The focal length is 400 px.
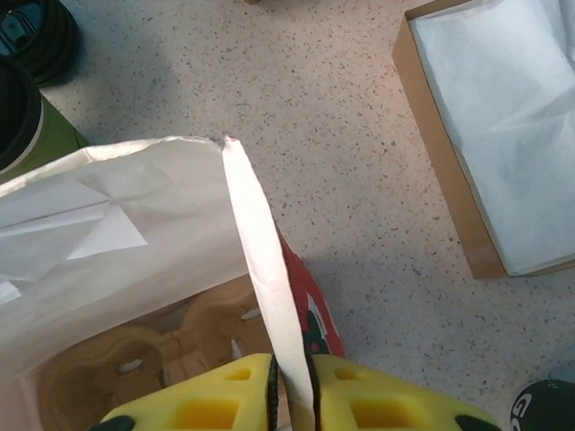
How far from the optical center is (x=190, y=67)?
1.212ft

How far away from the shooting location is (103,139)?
0.365m

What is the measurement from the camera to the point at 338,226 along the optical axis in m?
0.334

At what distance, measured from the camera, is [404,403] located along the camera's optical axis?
0.068m

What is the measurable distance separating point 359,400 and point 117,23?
420 mm

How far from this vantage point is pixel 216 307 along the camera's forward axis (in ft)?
1.016

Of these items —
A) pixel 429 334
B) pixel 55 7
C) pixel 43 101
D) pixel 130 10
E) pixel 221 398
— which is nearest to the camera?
pixel 221 398

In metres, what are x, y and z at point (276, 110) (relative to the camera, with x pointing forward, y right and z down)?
(0.355, -0.009, -0.092)

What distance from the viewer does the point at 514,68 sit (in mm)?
294

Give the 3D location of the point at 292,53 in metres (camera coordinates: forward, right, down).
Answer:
(0.363, 0.004, -0.145)

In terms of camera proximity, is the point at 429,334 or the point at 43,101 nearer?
the point at 43,101

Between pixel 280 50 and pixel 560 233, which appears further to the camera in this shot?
pixel 280 50

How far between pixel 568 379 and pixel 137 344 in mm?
329

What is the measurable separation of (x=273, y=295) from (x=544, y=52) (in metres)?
0.311

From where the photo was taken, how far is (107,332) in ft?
0.991

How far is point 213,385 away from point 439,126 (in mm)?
276

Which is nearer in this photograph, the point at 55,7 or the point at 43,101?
the point at 43,101

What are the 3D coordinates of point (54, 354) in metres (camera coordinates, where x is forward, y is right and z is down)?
(0.300, -0.177, 0.106)

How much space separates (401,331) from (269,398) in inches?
10.42

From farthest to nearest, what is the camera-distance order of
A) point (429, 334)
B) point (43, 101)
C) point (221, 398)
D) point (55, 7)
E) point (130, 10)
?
point (130, 10)
point (55, 7)
point (429, 334)
point (43, 101)
point (221, 398)

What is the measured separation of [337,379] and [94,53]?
40.4 centimetres

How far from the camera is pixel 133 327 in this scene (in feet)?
1.001

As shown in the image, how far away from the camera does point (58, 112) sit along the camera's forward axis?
0.296 m
